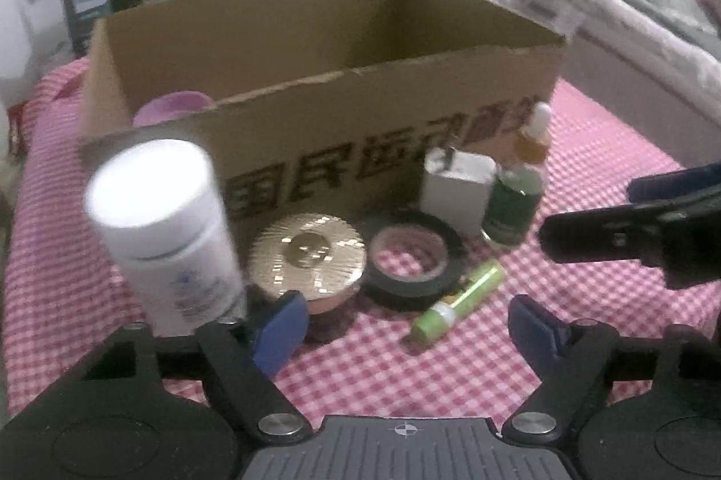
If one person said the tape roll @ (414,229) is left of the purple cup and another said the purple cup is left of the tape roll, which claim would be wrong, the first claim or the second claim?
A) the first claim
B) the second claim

A)

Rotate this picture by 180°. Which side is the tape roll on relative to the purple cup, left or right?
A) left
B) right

A)

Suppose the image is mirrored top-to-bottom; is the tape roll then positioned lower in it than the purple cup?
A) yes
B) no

B)

